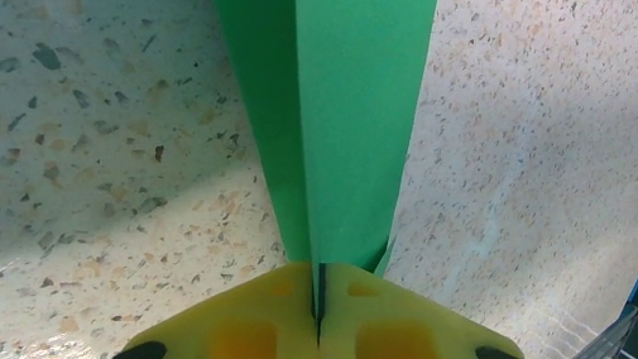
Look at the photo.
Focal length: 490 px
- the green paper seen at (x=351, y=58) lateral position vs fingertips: 0.7 centimeters to the right
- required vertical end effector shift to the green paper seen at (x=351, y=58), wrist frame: 2.9 centimeters up
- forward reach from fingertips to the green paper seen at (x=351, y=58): 4.4 centimeters
